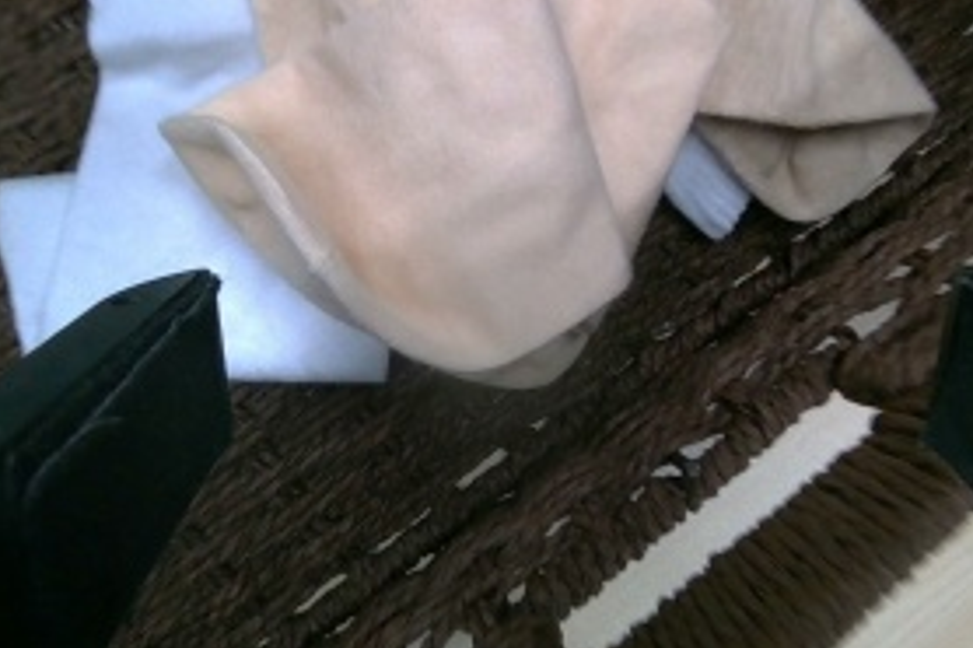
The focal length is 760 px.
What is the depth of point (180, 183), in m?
0.181
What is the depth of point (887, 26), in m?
0.235
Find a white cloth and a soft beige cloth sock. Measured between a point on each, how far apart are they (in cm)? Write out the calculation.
White cloth: at (173, 33), depth ≈ 17.6 cm
Soft beige cloth sock: at (393, 159), depth ≈ 15.6 cm
Gap across the image ≈ 6.3 cm
Depth gap = 17.6 - 15.6 = 2.0 cm
Total distance = √(gap across the image² + depth gap²) = √(6.3² + 2.0²) = 6.6 cm
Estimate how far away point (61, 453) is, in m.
0.061
